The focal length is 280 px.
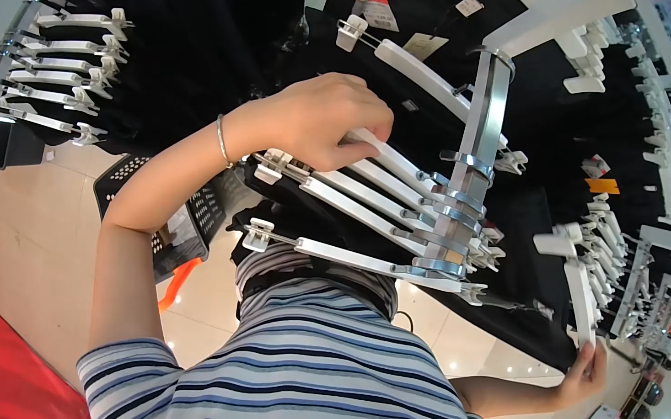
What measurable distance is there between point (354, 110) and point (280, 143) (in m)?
0.07

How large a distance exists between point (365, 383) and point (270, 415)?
0.09m

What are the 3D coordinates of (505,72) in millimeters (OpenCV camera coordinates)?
(146, -120, 187)

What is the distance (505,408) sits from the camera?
28.7 cm

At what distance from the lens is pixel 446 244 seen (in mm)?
186

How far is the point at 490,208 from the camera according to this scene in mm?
362

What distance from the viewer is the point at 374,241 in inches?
13.69

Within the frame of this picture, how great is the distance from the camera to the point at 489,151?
18.8 centimetres

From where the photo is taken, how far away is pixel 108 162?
1.22 meters

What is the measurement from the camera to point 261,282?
1.401 ft

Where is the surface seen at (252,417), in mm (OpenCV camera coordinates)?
(-54, 139, 145)

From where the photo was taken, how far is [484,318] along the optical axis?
0.48 m

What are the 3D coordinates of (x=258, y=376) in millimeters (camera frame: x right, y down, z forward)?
(-56, 123, 176)

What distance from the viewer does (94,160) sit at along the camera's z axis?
1231 millimetres
